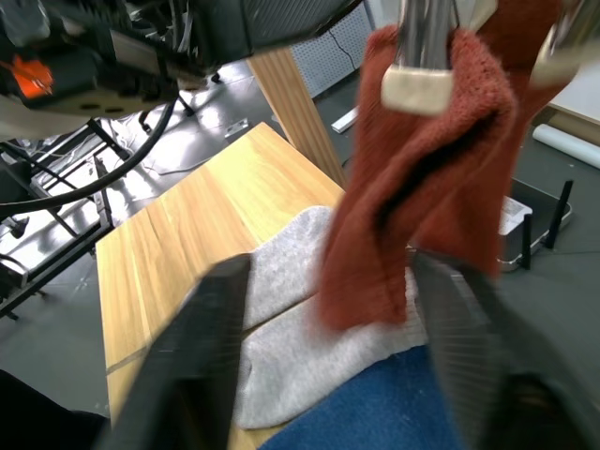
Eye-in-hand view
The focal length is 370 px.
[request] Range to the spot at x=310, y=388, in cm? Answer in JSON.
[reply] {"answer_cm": 24.6}
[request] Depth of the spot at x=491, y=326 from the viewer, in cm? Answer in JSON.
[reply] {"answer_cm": 6.4}
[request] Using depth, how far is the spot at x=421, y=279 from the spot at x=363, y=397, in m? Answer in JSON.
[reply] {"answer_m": 0.163}
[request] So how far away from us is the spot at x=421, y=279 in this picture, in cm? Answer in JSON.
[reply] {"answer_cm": 9.6}
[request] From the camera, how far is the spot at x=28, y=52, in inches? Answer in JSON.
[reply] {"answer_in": 3.8}
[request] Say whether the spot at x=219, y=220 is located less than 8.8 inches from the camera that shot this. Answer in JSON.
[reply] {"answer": false}
